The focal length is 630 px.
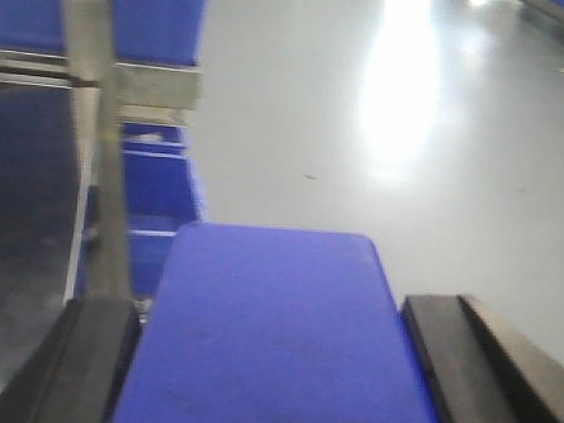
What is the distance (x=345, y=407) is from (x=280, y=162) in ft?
7.022

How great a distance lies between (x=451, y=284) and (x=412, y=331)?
167.7 centimetres

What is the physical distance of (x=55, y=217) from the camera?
613 mm

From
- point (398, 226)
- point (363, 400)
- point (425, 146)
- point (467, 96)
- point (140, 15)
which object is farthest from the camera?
point (467, 96)

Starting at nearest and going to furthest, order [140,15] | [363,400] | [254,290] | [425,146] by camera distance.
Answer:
[363,400] → [254,290] → [140,15] → [425,146]

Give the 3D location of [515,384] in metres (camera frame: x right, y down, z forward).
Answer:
(0.031, 0.023, 0.087)

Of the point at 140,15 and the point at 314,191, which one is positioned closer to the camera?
the point at 140,15

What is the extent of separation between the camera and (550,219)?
199.8 cm

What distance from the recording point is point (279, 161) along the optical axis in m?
2.222

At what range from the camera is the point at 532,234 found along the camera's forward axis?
192.2cm

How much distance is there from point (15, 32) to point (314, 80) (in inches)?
80.73

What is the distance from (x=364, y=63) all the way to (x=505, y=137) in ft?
2.858

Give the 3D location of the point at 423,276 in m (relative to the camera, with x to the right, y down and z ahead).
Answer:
(0.386, 0.176, 1.729)

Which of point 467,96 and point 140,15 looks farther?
point 467,96

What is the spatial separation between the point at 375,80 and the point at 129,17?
209.5 centimetres

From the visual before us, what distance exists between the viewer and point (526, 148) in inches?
93.95

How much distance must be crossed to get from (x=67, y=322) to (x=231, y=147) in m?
2.202

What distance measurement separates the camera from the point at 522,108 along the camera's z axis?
2699mm

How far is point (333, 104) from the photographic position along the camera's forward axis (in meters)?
2.650

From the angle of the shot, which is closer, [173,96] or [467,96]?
[173,96]

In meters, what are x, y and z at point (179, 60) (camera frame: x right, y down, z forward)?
(-0.162, -0.240, 0.972)

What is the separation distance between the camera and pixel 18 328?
0.432m

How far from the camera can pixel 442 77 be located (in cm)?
294.1
